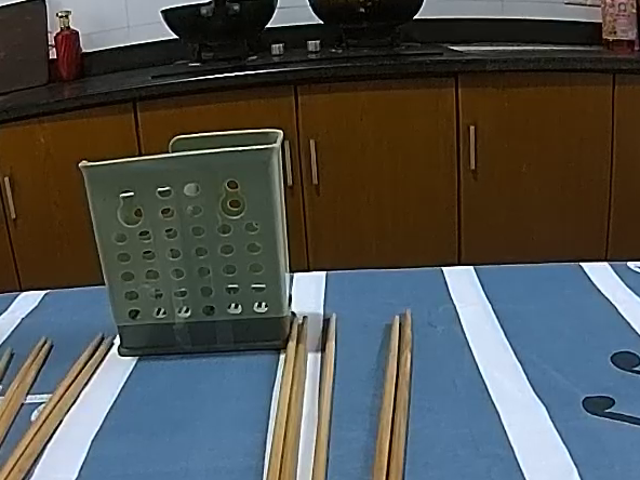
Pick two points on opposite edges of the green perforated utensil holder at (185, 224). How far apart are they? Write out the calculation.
Physical span ≈ 12.9 cm
Opposite edges: (98, 249), (286, 237)
Span in pixels = √((286 − 98)² + (249 − 237)²) = 188 px
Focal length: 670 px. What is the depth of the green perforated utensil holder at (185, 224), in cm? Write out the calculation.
Distance = focal length × physical span / span in pixels = 670 × 12.9 / 188 = 46.0 cm
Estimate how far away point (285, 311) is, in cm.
46.0
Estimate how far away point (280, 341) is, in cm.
46.5
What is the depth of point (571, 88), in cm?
149.1
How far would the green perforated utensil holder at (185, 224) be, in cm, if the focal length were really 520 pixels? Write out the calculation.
Distance = focal length × physical span / span in pixels = 520 × 12.9 / 188 = 35.7 cm
